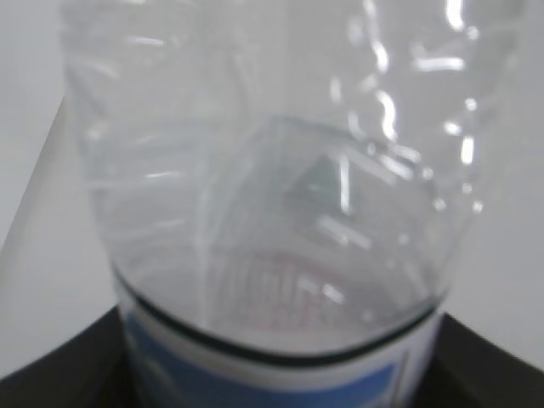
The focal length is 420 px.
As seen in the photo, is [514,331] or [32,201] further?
[32,201]

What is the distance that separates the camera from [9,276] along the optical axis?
410 mm

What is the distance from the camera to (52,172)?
0.45 m

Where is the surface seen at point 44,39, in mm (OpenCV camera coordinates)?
(-244, -158, 447)

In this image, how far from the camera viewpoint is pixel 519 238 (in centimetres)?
33.3

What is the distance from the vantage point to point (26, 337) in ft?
1.27

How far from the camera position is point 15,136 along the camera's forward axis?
41.6cm

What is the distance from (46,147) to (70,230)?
104 mm

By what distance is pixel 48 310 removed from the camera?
39.7cm

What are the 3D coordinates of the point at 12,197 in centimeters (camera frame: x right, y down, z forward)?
(-26.3, 0.9, 42.2)

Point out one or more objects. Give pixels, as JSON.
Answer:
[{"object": "bottle", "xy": [272, 170]}]

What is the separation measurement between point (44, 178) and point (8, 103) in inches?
3.41

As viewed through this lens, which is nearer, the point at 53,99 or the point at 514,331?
the point at 514,331

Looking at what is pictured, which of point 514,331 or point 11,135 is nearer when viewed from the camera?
point 514,331

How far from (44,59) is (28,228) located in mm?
180

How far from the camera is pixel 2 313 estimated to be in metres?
0.39

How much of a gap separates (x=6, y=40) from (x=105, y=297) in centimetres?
25.9

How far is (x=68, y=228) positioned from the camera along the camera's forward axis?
430mm
